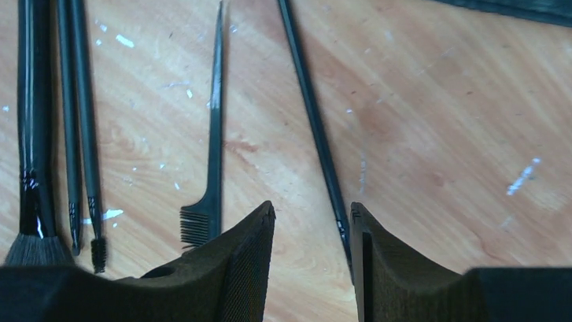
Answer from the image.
- From the fine brush at (291, 41), in which camera directions and by how much does the slim brush at (73, 171) lie? Left/right, up/down, forward/back please.
- left: 12.4cm, down: 6.2cm, forward: 2.5cm
- Which way — left or right — should the gripper slide to avoid the black brush at (201, 214)?
- right
- Does a 1cm forward stroke of the gripper leave the fingertips short of the black brush at (201, 214)? (yes/no)
- yes
